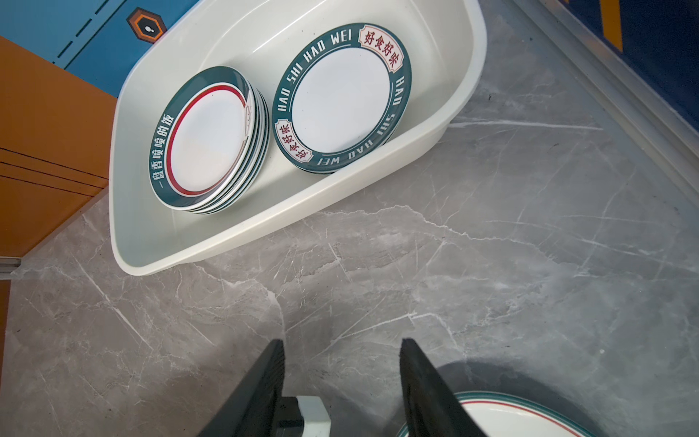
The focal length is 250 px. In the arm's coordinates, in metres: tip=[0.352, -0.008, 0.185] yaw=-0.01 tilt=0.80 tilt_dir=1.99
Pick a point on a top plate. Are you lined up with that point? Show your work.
Top plate: at (343, 91)
Where the gripper would land if lowered straight down: (406, 304)
Offset right in the image ≈ -0.060 m
Offset up in the image ≈ 0.243 m
Image right, in the arm's axes = (cos(yaw), sin(yaw)) = (cos(-0.01), sin(-0.01)) = (1.000, -0.010)
Image up, in the arm's axes = (-sin(yaw), cos(yaw)) = (0.010, 1.000)
Move = offset right × image right + offset up × image up = -0.060 × (1.000, -0.010) + 0.243 × (0.010, 1.000) = (-0.058, 0.244) m
New position = tip + move = (0.352, -0.008) + (-0.058, 0.244) = (0.294, 0.236) m
Distance to move = √((-0.058)² + 0.244²) = 0.251 m
Lined up (within 0.02 m)? 0.251 ≥ 0.02, so no
